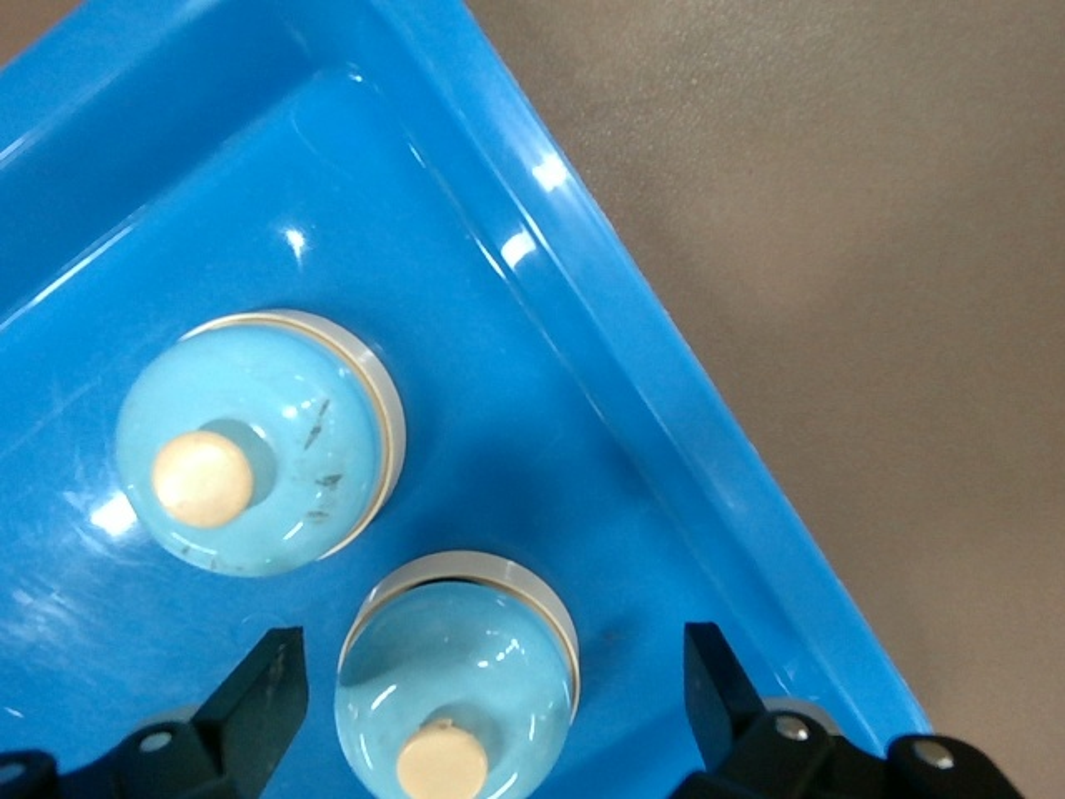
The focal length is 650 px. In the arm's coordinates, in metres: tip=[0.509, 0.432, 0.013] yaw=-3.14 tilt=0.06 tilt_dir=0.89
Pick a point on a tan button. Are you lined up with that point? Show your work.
Tan button: at (441, 764)
Going straight down, the gripper lands at: (493, 636)
Offset right in the picture ≈ -0.009 m
Offset up in the picture ≈ -0.013 m
Picture right, in the arm's axes = (cos(yaw), sin(yaw)) = (cos(-3.14), sin(-3.14)) = (-1.000, -0.002)
Picture up, in the arm's axes = (-sin(yaw), cos(yaw)) = (0.002, -1.000)
Move = offset right * picture right + offset up * picture up = -0.009 * (-1.000, -0.002) + (-0.013) * (0.002, -1.000) = (0.009, 0.013) m
Goal = tip + move = (0.509, 0.432) + (0.009, 0.013) = (0.518, 0.445) m
Distance to move = sqrt(0.009^2 + 0.013^2) = 0.016 m
Lined up (within 0.02 m)? 0.016 < 0.02, so yes
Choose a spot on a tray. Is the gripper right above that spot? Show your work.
Tray: at (338, 158)
Going straight down, the gripper lands at: (493, 636)
Offset right in the picture ≈ -0.038 m
Offset up in the picture ≈ 0.119 m
Picture right, in the arm's axes = (cos(yaw), sin(yaw)) = (cos(-3.14), sin(-3.14)) = (-1.000, -0.002)
Picture up, in the arm's axes = (-sin(yaw), cos(yaw)) = (0.002, -1.000)
Move = offset right * picture right + offset up * picture up = -0.038 * (-1.000, -0.002) + 0.119 * (0.002, -1.000) = (0.038, -0.119) m
Goal = tip + move = (0.509, 0.432) + (0.038, -0.119) = (0.547, 0.313) m
Distance to move = sqrt(0.038^2 + (-0.119)^2) = 0.125 m
Lined up (within 0.02 m)? 0.125 >= 0.02, so no
